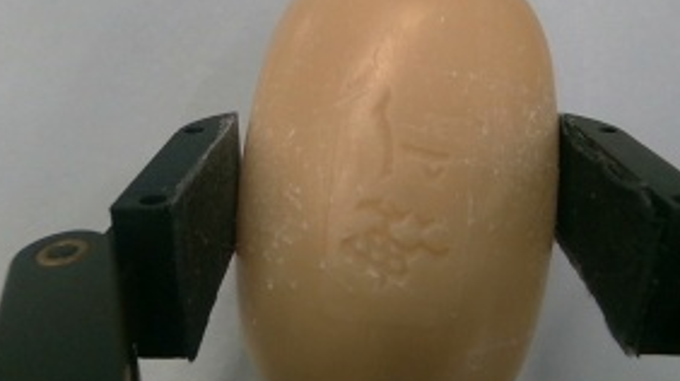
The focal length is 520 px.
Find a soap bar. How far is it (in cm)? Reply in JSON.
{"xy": [394, 210], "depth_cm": 7.8}
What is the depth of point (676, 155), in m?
0.130
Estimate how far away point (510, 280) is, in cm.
8.3
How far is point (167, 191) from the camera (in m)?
0.072
